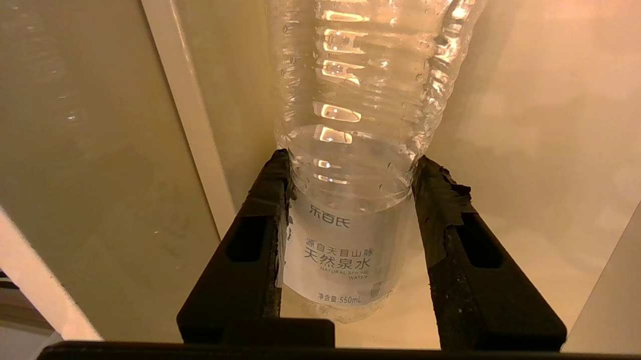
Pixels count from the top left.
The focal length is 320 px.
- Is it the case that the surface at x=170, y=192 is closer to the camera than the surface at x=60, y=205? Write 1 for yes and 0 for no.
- 0
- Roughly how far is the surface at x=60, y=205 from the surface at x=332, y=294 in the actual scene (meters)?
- 0.101 m.
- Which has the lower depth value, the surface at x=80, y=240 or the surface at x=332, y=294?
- The surface at x=80, y=240.
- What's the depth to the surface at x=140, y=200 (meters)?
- 0.116 m.
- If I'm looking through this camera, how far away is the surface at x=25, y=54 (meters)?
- 0.078 m.
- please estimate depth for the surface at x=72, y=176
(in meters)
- 0.091 m.
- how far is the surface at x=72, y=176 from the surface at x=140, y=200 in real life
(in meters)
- 0.027 m.
